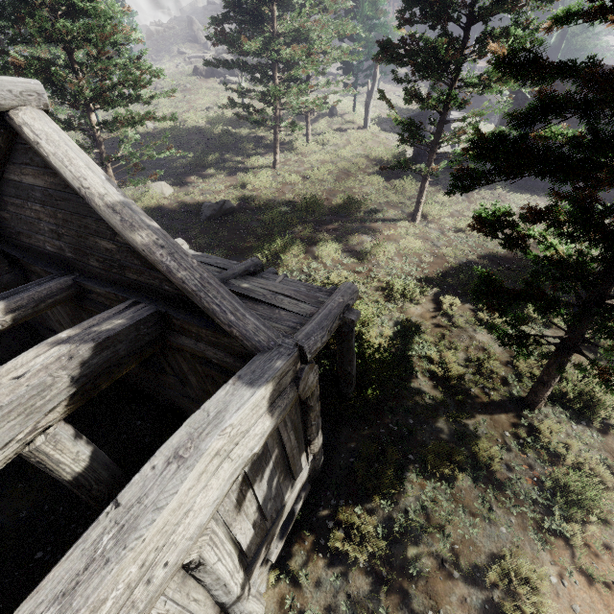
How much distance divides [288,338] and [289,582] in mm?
4605

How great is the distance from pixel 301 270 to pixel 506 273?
810 cm

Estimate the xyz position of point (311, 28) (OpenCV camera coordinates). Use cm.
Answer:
(23, -1489, 1641)

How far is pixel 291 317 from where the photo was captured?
16.5 ft

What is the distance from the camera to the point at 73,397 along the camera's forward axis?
3986 millimetres

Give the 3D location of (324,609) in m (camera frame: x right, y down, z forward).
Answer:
(0.30, 5.10, 5.18)

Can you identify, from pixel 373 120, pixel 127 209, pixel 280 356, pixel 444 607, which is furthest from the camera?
pixel 373 120

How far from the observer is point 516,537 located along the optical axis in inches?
226

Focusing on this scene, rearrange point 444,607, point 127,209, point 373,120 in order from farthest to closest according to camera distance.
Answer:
point 373,120 > point 444,607 > point 127,209

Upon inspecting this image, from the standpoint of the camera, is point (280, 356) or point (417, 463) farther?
point (417, 463)

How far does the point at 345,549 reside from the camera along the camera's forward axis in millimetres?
5566

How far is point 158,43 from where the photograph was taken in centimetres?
6512

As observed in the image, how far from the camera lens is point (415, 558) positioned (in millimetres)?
5480

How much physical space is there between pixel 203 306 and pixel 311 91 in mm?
23706

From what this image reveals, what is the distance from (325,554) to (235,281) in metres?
5.37

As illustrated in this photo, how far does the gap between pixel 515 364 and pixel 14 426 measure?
35.7ft

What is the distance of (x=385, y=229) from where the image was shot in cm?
1457

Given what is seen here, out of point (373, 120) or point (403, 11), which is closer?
point (403, 11)

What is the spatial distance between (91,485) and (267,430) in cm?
318

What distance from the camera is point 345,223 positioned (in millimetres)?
15188

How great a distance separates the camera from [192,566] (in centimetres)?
292

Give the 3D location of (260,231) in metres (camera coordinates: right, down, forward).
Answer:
(-2.18, -3.53, 14.38)

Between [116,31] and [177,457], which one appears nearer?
[177,457]
